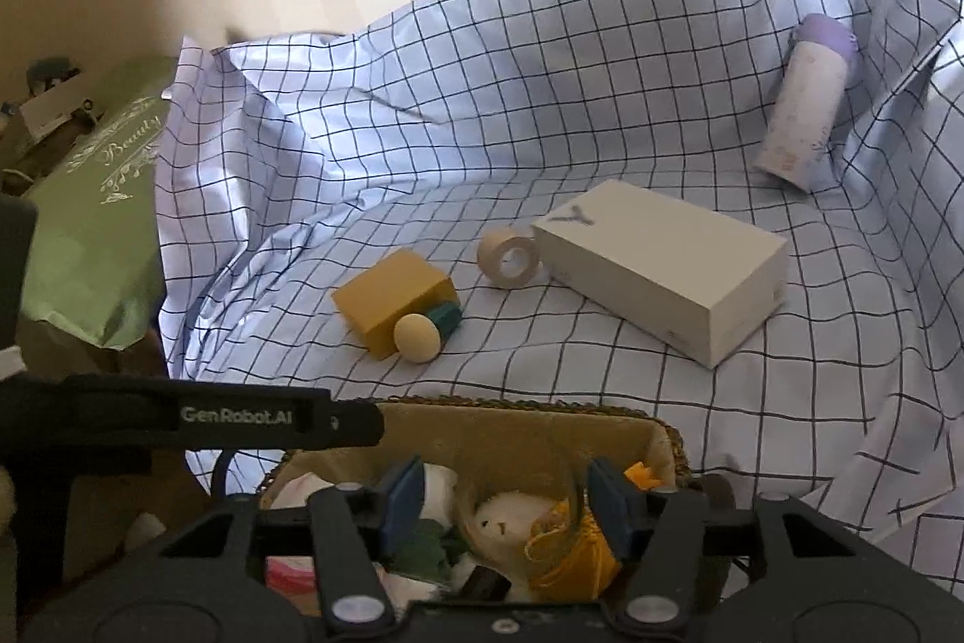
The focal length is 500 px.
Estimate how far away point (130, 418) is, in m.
0.099
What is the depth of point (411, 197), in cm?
60.9
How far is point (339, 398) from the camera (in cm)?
37.6
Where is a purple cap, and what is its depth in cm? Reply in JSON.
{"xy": [822, 29], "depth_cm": 34.2}
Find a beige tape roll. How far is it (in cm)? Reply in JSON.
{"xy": [501, 241], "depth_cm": 40.2}
